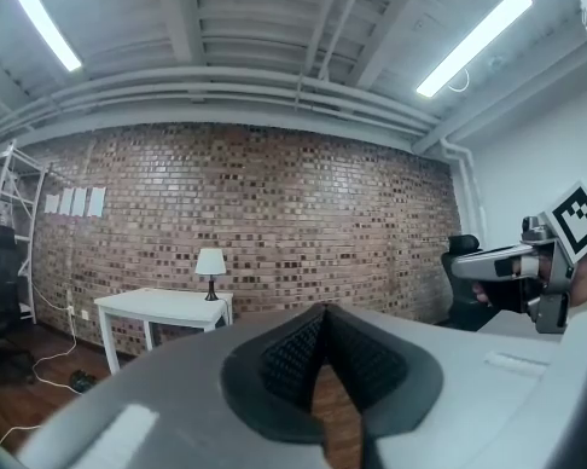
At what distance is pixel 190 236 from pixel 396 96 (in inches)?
111.29

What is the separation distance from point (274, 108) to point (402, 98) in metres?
1.674

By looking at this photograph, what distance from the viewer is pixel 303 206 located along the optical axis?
1.695 metres

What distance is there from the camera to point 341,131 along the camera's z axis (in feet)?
6.117

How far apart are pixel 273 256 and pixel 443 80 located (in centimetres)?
213.1

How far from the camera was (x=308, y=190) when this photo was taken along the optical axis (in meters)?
1.720

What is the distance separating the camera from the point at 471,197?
168.9cm

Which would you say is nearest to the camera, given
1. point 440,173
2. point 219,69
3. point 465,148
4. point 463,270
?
point 463,270

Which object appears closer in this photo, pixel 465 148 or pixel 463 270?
pixel 463 270

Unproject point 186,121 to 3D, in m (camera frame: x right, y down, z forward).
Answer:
(-1.170, -1.141, 1.602)

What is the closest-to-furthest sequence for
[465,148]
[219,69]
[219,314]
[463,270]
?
[463,270], [219,314], [219,69], [465,148]

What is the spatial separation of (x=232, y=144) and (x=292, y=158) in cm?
62.2

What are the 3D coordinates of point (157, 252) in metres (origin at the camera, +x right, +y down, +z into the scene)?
(-1.190, 0.175, 1.454)

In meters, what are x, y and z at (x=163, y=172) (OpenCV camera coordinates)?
(-1.256, -0.552, 1.525)

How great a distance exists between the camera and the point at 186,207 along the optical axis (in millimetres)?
1532

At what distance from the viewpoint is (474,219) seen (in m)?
1.660

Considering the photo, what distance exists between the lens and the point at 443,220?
77.55 inches

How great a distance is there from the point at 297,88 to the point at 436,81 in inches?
48.58

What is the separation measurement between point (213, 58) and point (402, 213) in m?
2.758

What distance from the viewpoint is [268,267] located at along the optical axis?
1588 millimetres

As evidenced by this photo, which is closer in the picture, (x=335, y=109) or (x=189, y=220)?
(x=189, y=220)

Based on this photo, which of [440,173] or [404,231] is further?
[440,173]

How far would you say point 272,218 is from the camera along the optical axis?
1.639 metres
